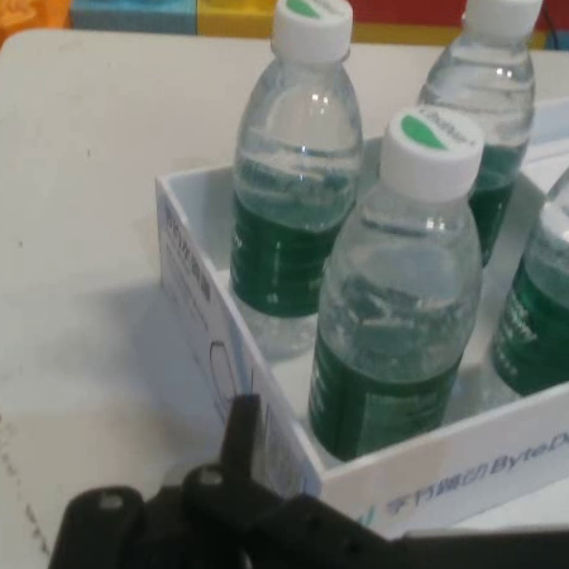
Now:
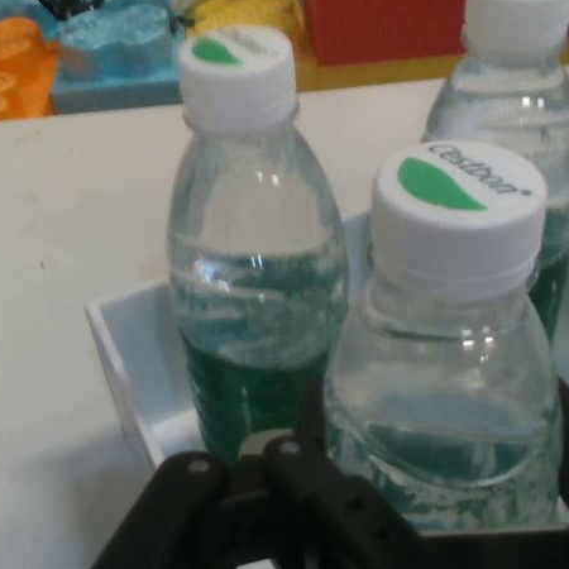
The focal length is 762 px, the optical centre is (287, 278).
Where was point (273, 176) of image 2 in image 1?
[324, 96]
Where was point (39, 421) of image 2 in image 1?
[94, 270]
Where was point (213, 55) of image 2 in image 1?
[301, 8]
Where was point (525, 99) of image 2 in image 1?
[499, 69]
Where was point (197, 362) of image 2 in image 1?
[245, 222]
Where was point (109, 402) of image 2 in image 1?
[148, 263]
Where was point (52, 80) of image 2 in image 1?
out of view
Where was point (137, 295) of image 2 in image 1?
[194, 176]
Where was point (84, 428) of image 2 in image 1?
[129, 279]
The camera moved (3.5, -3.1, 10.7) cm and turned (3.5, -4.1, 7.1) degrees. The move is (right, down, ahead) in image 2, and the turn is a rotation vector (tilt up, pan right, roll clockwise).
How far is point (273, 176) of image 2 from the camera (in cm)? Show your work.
Same point in image 1: (324, 96)
Lens distortion: small
With the camera's turn undone = (324, 96) rotated by (-3.5, 4.1, -7.1) degrees = (358, 137)
Parallax in x = 358 - 273 = 85 px
Pixels from centre = 358 - 287 = 71 px
Depth = (focal length * move right - pixels from centre * move ahead) / parallax = (762 * 3.5 - 71 * 10.7) / 85 = (2667 - 759.7) / 85 = 1907.3 / 85 = 22.4 cm
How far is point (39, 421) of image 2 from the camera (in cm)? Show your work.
Same point in image 1: (94, 270)
Lens distortion: small
With the camera's turn undone = (94, 270) rotated by (-3.5, 4.1, -7.1) degrees = (154, 337)
Parallax in x = 154 - 39 = 115 px
Pixels from centre = 154 - 287 = -133 px
Depth = (focal length * move right - pixels from centre * move ahead) / parallax = (762 * 3.5 - (-133) * 10.7) / 115 = (2667 - (-1423.1)) / 115 = 4090.1 / 115 = 35.6 cm
